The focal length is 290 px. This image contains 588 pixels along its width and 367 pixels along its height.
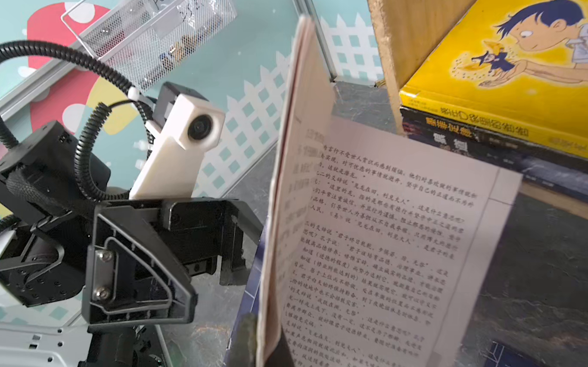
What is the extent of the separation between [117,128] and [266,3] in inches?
17.95

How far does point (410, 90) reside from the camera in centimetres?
26.1

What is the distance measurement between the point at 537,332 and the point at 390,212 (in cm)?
33.5

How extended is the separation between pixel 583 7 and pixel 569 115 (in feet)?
0.321

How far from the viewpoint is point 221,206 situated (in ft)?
0.765

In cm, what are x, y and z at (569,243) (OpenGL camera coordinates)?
(33.3, -6.8, -40.1)

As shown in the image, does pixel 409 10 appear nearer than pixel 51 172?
No

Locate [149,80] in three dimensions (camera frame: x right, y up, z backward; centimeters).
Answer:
(-25.6, 17.0, -47.3)

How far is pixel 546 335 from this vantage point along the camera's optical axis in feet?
1.177

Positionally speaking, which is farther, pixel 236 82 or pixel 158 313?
pixel 236 82

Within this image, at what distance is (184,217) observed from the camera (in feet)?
0.659

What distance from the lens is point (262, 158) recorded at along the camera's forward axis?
0.752m

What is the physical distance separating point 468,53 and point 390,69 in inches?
2.49

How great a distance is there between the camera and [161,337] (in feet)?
1.772

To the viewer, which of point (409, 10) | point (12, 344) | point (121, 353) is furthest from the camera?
point (121, 353)

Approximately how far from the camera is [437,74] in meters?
0.260

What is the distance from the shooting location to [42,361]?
349mm

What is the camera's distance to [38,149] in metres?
0.190

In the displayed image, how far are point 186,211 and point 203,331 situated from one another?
397mm

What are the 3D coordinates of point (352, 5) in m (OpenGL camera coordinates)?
(0.131, 0.386, -0.670)

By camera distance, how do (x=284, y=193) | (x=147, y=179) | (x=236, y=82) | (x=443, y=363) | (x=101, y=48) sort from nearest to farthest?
(x=284, y=193), (x=443, y=363), (x=147, y=179), (x=101, y=48), (x=236, y=82)

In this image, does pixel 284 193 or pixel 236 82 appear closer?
pixel 284 193

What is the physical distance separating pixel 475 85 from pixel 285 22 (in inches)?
24.88
